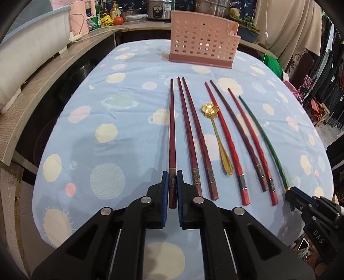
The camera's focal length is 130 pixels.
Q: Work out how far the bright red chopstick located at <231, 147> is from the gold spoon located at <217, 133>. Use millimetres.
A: Straight line: 29 millimetres.
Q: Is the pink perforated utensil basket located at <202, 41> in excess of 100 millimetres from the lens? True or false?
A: true
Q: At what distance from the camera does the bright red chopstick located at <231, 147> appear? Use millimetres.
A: The depth is 171 millimetres.
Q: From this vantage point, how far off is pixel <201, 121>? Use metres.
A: Approximately 0.197 metres.
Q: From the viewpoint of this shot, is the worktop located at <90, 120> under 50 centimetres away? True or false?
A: true
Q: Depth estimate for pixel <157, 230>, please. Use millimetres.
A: Roughly 114 millimetres.
